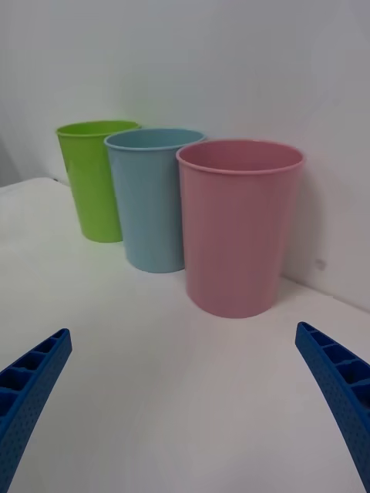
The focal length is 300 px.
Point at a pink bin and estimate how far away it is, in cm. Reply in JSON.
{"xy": [240, 227], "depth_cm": 36.7}
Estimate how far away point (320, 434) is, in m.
0.304
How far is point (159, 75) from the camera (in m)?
0.536
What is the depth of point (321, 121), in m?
0.389
